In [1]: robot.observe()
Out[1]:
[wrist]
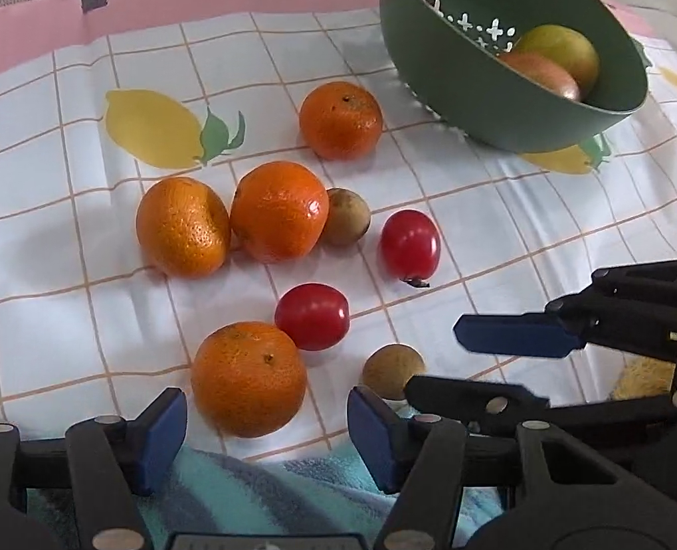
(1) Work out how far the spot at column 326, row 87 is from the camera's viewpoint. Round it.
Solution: 25 cm
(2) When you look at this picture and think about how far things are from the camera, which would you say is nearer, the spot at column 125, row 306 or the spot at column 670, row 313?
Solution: The spot at column 670, row 313
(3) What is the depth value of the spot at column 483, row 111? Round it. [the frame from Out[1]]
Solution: 26 cm
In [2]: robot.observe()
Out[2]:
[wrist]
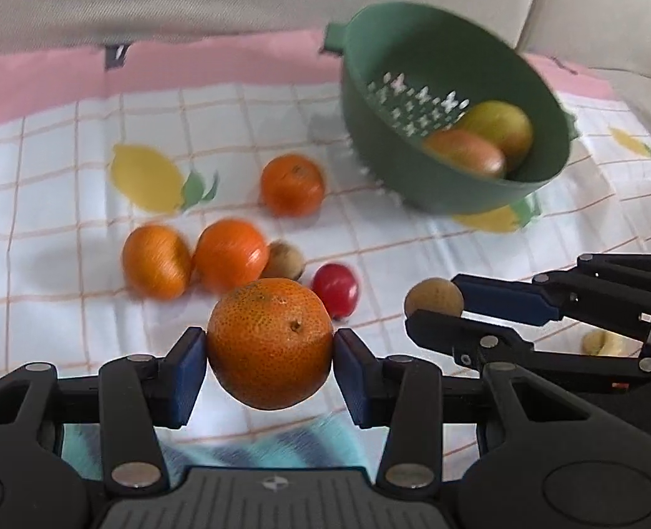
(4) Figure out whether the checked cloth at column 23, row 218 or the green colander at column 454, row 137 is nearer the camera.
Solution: The checked cloth
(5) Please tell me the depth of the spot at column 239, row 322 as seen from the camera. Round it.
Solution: 15 cm
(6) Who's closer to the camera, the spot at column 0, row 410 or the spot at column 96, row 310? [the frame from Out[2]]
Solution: The spot at column 0, row 410
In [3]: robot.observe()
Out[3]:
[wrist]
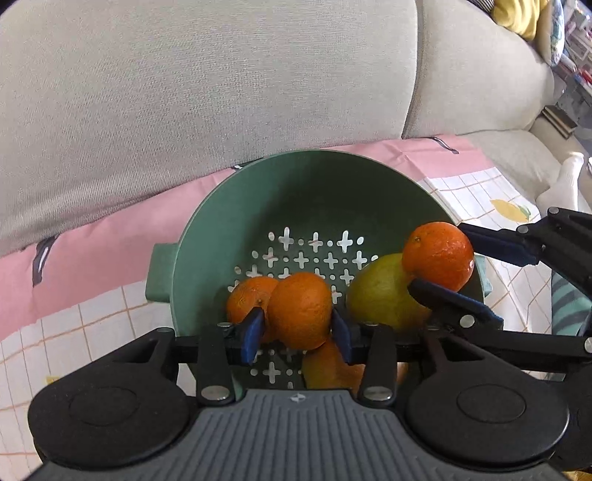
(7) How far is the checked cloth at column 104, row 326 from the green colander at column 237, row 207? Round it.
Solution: 15 cm
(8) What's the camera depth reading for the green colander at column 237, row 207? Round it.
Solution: 19 cm
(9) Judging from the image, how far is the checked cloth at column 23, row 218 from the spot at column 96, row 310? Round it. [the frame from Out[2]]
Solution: 9 cm
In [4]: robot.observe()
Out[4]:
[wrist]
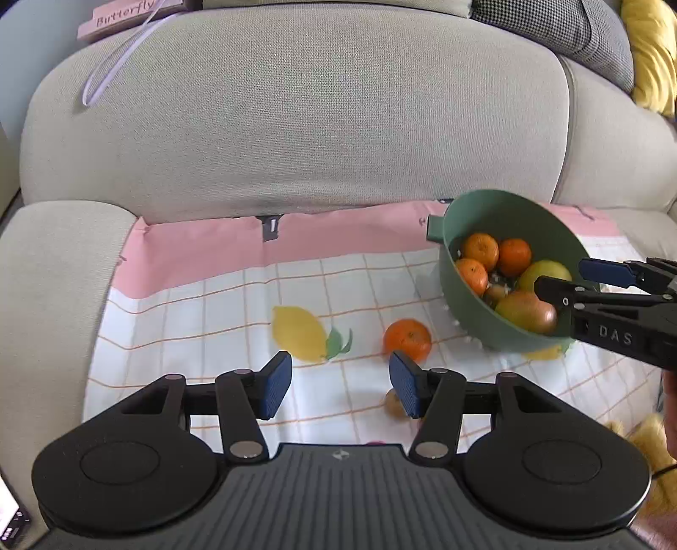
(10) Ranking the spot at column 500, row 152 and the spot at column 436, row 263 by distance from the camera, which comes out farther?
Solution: The spot at column 500, row 152
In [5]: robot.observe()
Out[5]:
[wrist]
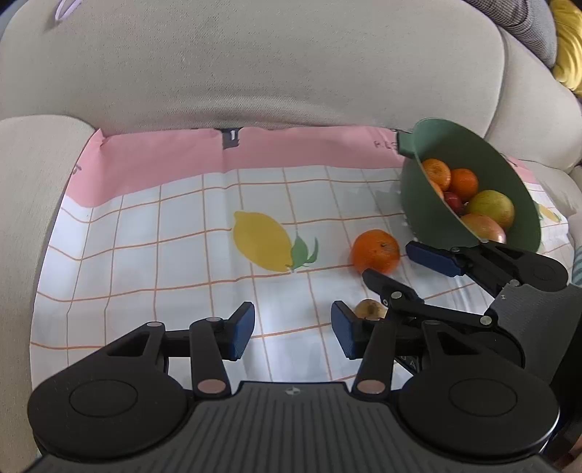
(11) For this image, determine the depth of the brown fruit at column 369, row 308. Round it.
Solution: 21 cm
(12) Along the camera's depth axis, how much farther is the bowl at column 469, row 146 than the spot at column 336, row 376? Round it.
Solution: 9 cm
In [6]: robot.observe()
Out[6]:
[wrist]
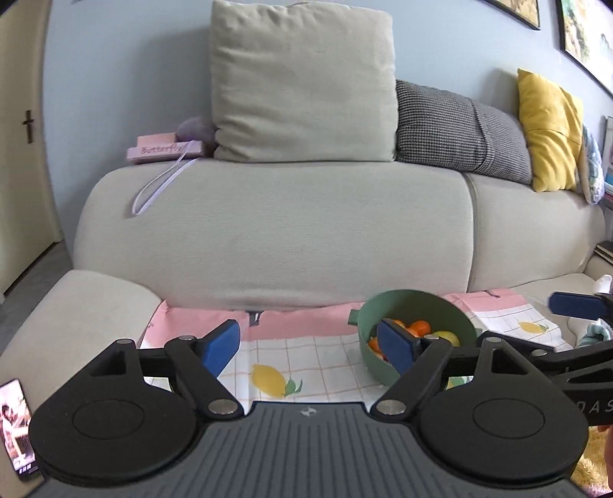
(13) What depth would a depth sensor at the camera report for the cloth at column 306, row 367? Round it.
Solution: 43 cm
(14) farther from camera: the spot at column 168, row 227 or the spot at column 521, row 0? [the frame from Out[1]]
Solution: The spot at column 521, row 0
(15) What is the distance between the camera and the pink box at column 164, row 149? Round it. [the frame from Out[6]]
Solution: 56 cm
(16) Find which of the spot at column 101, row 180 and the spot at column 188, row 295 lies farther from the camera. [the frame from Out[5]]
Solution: The spot at column 101, row 180
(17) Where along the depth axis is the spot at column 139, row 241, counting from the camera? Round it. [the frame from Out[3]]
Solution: 22 cm
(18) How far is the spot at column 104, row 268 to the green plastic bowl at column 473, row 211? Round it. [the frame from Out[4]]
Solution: 46 cm
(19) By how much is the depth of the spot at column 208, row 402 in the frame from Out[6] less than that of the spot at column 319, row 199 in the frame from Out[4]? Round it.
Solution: 37 cm
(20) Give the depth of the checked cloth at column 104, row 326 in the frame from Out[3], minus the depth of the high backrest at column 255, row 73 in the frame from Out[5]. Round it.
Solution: -13 cm
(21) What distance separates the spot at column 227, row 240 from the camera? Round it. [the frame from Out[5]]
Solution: 24 cm
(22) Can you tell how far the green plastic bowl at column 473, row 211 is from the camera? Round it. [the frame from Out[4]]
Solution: 34 cm
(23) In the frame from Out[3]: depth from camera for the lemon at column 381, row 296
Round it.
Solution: 18 cm
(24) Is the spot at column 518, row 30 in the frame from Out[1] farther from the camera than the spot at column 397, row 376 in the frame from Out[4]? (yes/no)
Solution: Yes
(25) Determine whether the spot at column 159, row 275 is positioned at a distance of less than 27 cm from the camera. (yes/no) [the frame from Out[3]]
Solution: Yes
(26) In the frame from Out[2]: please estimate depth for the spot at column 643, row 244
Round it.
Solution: 39 cm
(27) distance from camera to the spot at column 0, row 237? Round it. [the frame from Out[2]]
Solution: 26 cm
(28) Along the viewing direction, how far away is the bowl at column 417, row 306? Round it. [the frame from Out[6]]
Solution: 49 cm
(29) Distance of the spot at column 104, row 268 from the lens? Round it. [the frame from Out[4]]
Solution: 32 cm
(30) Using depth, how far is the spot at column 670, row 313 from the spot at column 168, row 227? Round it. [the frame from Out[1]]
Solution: 20 cm
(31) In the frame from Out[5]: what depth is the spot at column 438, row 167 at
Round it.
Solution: 29 cm
